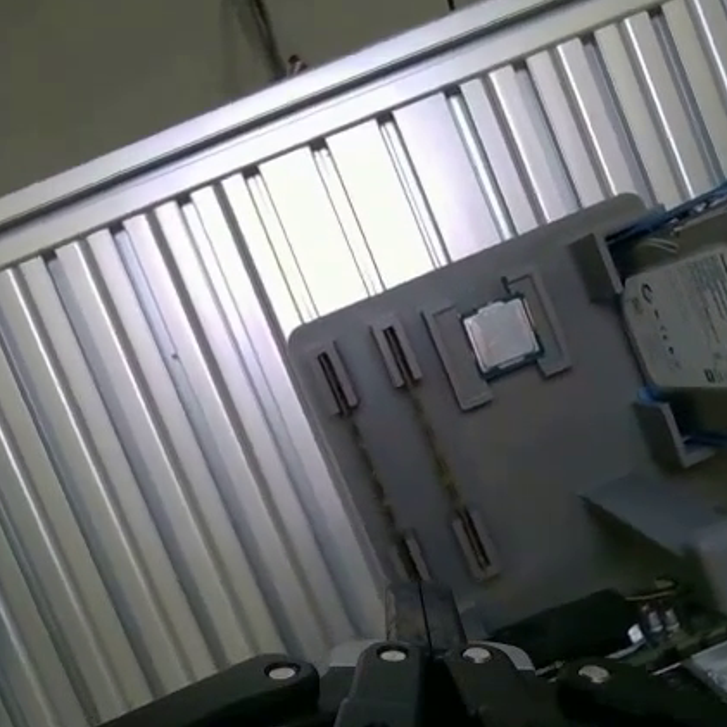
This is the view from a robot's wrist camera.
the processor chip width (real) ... 3 centimetres
